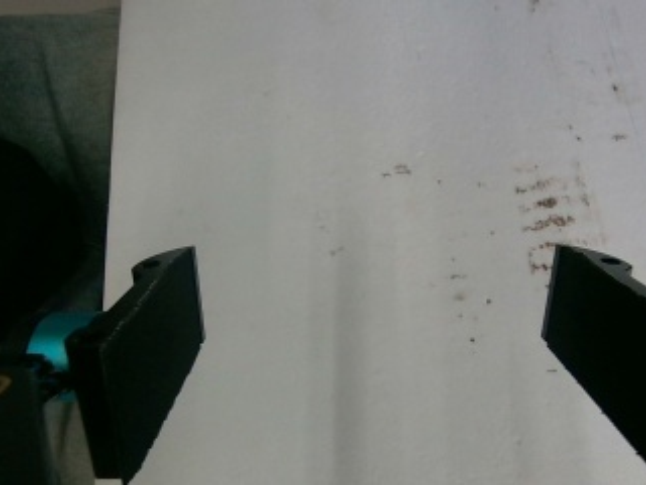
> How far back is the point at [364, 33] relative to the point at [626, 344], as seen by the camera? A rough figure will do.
19 centimeters
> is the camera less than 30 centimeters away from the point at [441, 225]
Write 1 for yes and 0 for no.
1
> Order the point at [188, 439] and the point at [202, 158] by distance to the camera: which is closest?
the point at [188, 439]
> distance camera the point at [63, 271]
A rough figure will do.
35 centimeters
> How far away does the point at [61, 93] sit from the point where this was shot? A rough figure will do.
38 centimeters
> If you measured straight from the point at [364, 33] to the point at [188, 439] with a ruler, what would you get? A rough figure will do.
25 centimeters
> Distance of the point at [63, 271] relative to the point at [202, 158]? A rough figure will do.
18 centimeters
